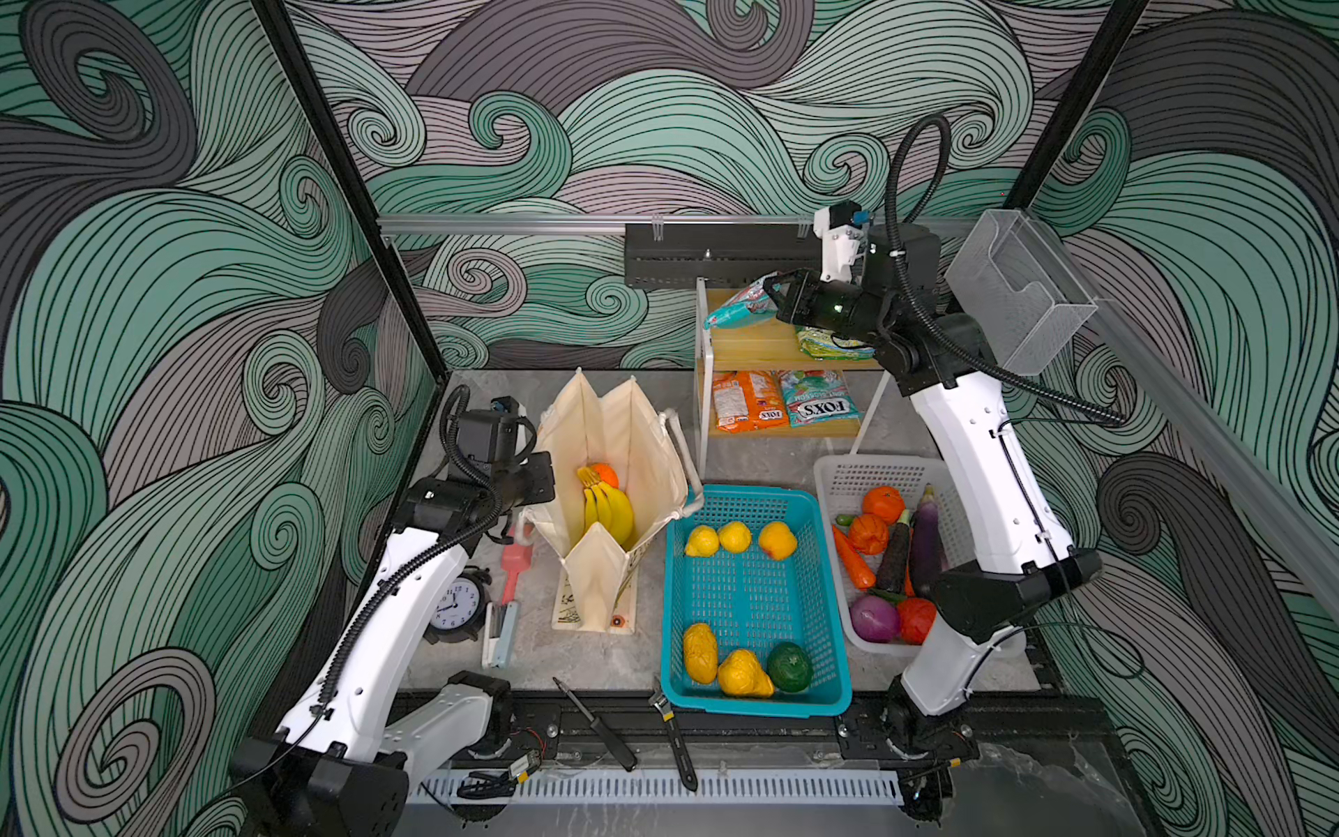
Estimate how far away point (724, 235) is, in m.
0.97
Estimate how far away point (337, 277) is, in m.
0.89
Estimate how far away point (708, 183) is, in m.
0.93
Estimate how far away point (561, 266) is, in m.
1.06
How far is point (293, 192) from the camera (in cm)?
78.3
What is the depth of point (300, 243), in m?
0.80
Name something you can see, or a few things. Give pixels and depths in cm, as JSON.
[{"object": "orange tangerine", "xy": [604, 472], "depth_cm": 98.2}, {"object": "cream floral tote bag", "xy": [622, 466], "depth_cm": 104.3}, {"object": "orange Fox's candy bag", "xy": [743, 401], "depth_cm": 93.6}]
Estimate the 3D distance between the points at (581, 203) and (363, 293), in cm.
45.1
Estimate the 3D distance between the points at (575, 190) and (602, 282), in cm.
20.3
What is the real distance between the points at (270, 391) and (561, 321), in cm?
59.1
